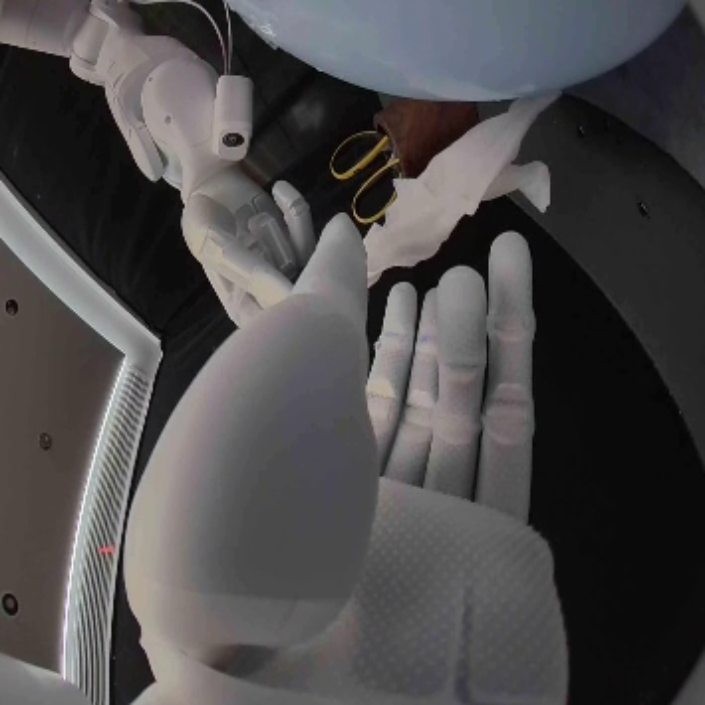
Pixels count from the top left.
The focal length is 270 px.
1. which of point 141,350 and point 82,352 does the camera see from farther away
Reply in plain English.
Point 141,350 is further.
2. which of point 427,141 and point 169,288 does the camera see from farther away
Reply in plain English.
Point 169,288 is further.
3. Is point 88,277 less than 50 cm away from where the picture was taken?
No.
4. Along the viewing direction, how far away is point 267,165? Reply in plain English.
104.5 cm or so.
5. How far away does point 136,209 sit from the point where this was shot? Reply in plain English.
I'd say 86.0 cm.
